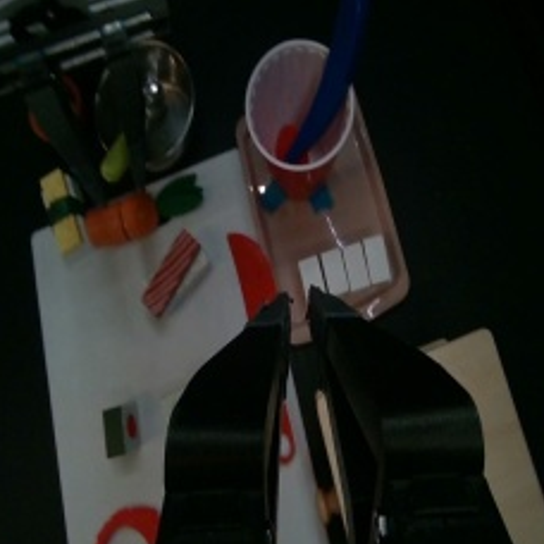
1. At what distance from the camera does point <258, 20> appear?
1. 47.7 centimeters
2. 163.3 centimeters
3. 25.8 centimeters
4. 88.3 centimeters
1.
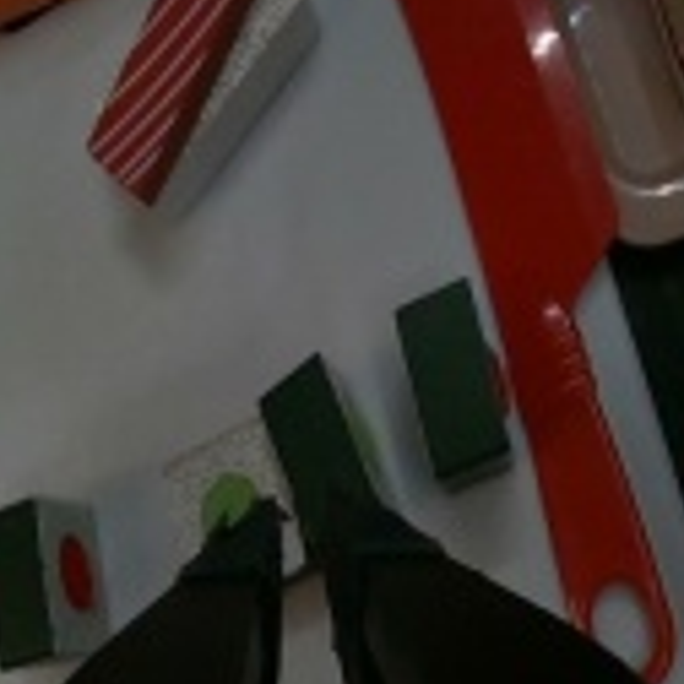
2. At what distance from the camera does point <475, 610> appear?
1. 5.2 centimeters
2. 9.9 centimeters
2.
